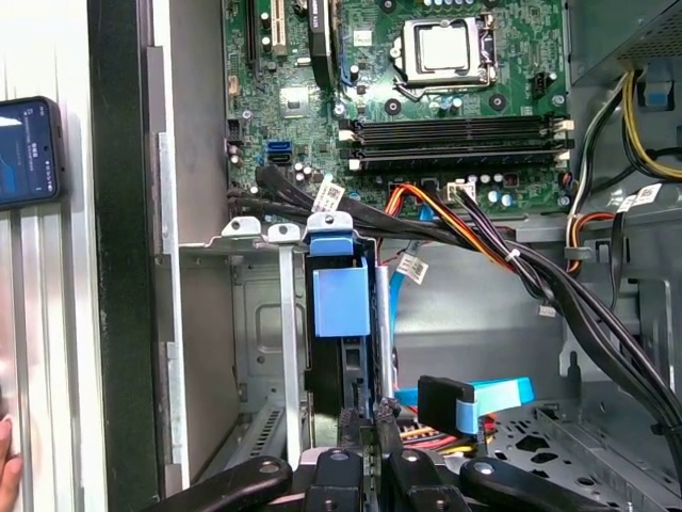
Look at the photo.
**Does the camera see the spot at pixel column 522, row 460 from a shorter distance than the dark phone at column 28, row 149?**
Yep.

